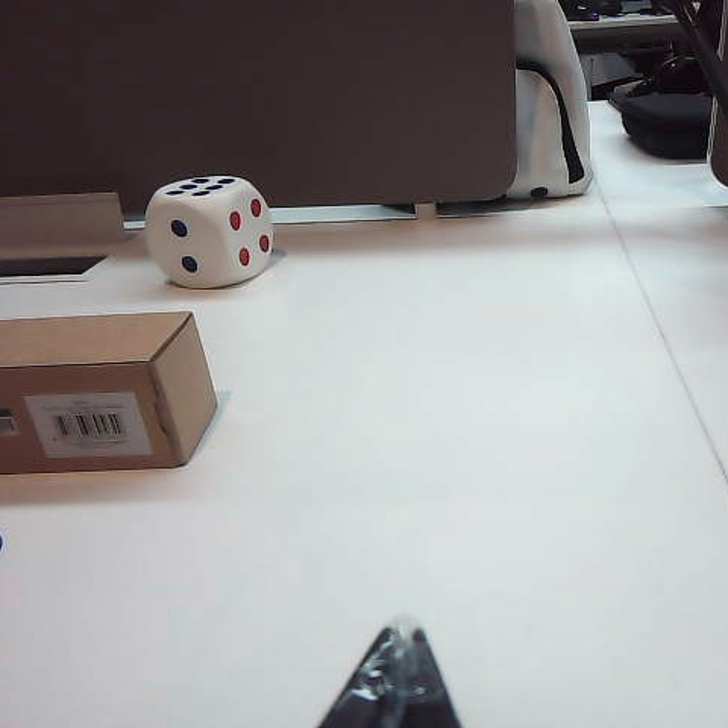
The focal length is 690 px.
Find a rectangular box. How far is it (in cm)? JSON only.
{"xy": [75, 393], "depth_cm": 36.5}
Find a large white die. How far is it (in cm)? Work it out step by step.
Pixel: (207, 220)
Opposite edges: (147, 241), (271, 221)
Apparent size = √((271 − 147)² + (241 − 221)²) = 126 px
Physical size ≈ 10.8 cm
Distance = focal length × physical size ÷ apparent size = 690 × 10.8 ÷ 126 = 59.1 cm
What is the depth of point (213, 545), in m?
0.33
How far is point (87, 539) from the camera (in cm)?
33.9
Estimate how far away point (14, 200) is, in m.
0.73
